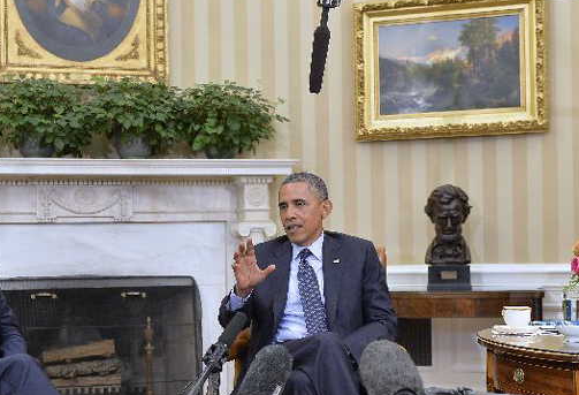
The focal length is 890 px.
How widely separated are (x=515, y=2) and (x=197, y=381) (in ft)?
16.3

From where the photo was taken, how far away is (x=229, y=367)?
5.46 metres

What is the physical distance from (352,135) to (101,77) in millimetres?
1650

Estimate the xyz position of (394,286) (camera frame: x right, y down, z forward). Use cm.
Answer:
(66, 56, 567)

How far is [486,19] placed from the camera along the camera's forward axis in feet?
18.8

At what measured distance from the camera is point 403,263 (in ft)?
19.0

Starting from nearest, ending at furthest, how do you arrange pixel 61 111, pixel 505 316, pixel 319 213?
pixel 505 316, pixel 319 213, pixel 61 111

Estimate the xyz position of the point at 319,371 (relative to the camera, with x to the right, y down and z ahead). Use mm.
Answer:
(104, 605, 3098)

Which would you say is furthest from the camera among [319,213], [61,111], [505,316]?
[61,111]

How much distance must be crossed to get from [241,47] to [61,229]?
1645 mm

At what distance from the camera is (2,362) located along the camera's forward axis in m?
2.76

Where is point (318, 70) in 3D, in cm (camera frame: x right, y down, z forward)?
(11, -48, 346)

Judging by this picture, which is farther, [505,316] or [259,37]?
[259,37]

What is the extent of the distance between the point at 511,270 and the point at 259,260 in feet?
7.70

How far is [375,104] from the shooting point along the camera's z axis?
19.0 ft

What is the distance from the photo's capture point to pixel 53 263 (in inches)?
208

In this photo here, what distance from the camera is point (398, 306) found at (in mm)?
5159

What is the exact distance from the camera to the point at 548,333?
2.98 meters

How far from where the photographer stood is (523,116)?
5.69 meters

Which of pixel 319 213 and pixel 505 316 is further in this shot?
pixel 319 213

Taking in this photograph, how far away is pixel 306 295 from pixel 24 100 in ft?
7.62

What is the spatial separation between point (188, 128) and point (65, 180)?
798mm
